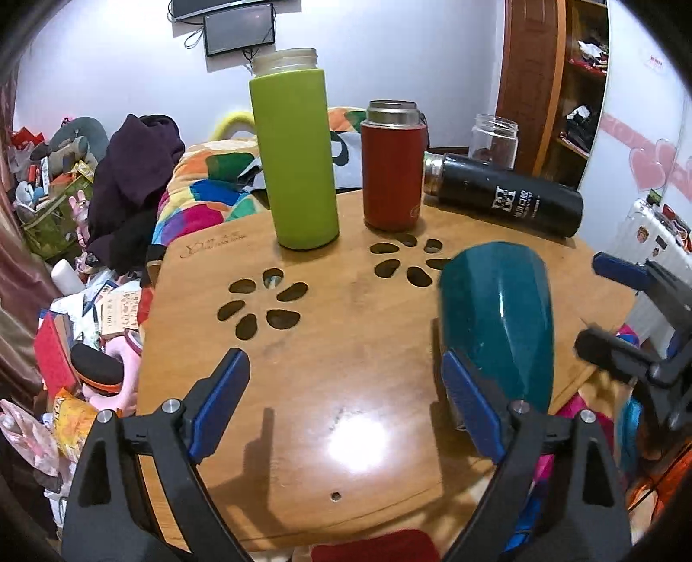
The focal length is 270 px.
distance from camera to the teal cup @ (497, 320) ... 10.4 cm.
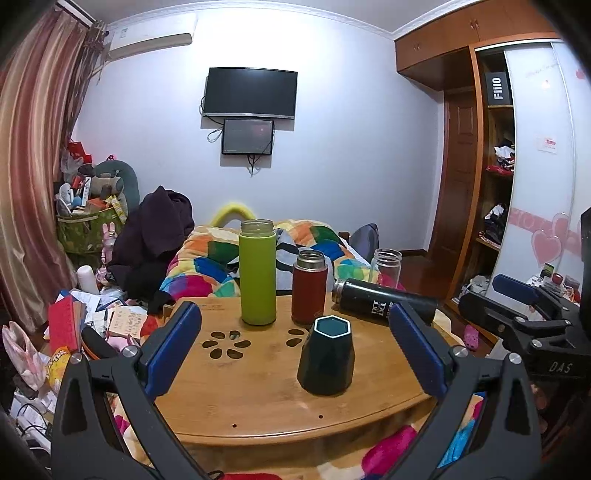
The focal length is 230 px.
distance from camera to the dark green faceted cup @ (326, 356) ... 22.7 cm.
